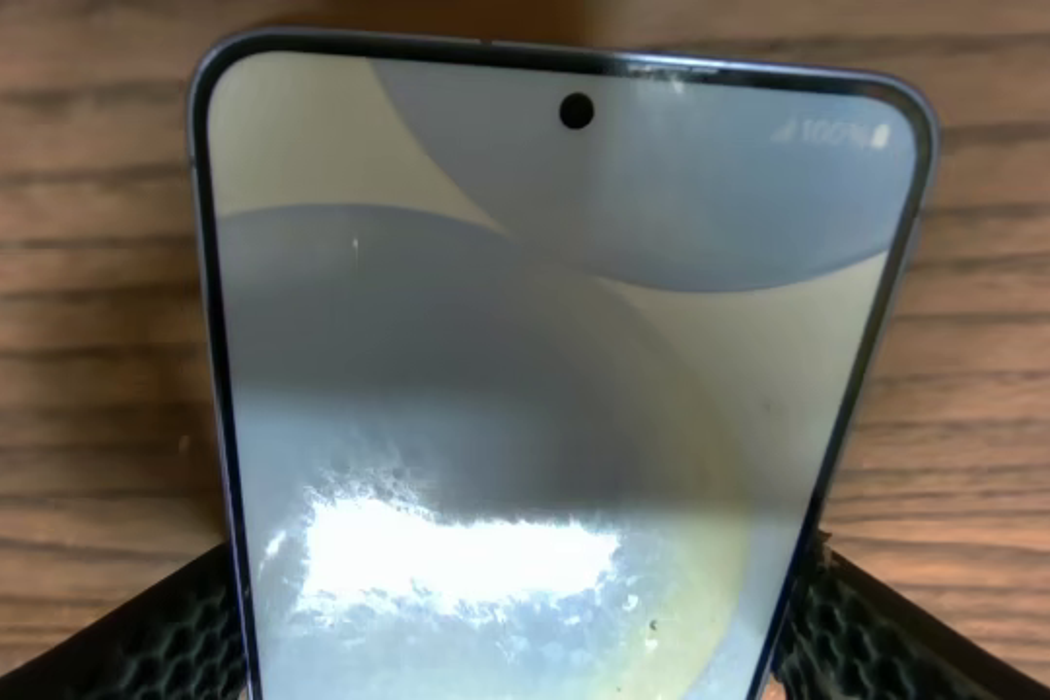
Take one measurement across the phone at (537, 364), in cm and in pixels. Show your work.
Real span ≈ 7.9 cm
Edge pixels: (212, 364), (866, 364)
Span in the image = 866 − 212 = 654 px
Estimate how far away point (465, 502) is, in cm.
8.1
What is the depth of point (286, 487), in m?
0.08
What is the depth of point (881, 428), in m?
0.09
